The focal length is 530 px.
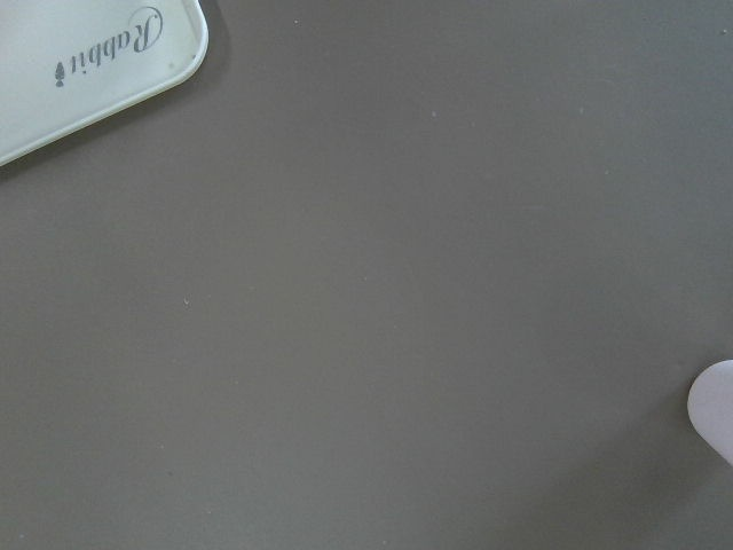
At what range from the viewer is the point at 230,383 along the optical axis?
37.0 cm

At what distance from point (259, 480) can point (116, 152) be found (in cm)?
24.9

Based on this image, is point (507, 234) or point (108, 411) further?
point (108, 411)

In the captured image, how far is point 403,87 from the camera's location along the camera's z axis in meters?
0.355

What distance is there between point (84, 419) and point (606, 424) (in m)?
0.360

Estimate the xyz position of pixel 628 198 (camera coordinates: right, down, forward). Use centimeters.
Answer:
(16.9, -5.1, 34.4)

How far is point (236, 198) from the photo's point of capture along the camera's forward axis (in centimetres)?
36.6

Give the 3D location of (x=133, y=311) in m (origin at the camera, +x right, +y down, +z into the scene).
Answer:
(-0.164, 0.023, 0.374)

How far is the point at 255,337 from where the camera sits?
367mm

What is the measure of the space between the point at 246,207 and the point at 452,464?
22.3cm

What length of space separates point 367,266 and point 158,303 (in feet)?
0.487

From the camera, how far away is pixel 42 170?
1.239 feet

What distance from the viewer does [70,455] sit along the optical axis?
38.1 centimetres

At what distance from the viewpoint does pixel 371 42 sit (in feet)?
1.167

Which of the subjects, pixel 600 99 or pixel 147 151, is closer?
pixel 600 99

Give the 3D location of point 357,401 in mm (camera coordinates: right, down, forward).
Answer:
(-6, 84, 362)

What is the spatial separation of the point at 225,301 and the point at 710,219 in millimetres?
324

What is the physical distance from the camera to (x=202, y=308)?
0.370m

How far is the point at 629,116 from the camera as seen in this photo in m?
0.343

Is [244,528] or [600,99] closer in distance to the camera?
[600,99]

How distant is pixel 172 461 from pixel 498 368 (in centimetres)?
23.6
